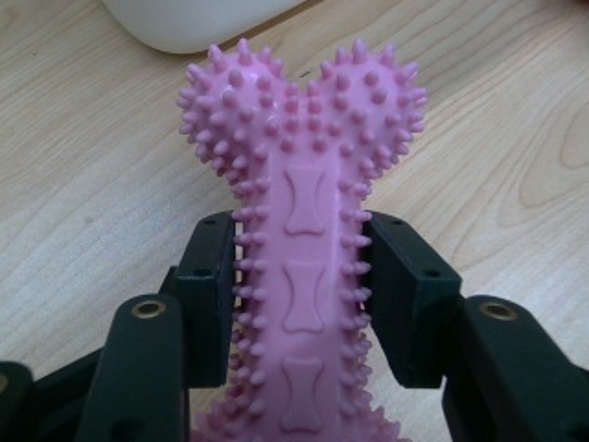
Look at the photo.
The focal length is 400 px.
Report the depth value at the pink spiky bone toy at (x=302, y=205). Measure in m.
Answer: Estimated at 0.074 m.
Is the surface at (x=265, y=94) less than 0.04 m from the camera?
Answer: No.
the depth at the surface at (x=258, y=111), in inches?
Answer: Its depth is about 3.1 in.
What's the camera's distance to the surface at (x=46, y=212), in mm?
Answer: Roughly 154 mm from the viewpoint.
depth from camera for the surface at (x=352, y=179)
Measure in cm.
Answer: It's 7.8 cm away.
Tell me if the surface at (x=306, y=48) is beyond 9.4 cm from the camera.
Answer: Yes.
